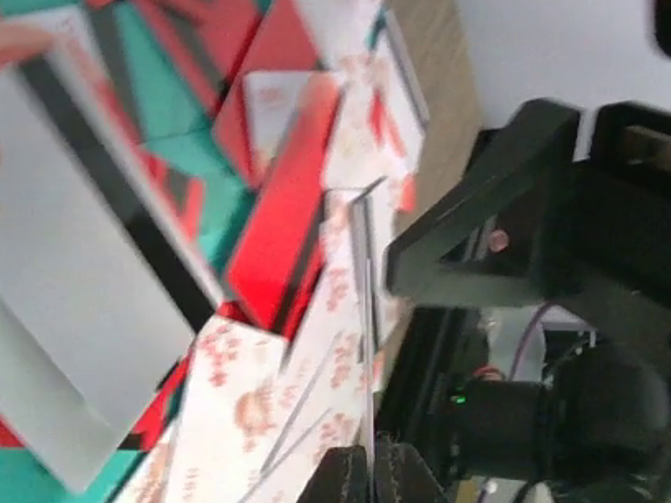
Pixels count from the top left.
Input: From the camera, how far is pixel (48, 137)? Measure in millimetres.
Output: Depth: 163 millimetres.
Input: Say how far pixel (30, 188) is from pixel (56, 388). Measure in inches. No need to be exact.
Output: Close to 2 inches.
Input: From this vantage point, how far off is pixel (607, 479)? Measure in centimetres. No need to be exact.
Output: Close to 34 centimetres.
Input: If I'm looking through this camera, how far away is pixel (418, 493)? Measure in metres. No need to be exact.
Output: Roughly 0.07 metres.
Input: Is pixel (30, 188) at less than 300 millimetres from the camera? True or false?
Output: True.
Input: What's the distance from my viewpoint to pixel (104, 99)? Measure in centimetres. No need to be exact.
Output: Pixel (104, 99) sits about 18 centimetres away.
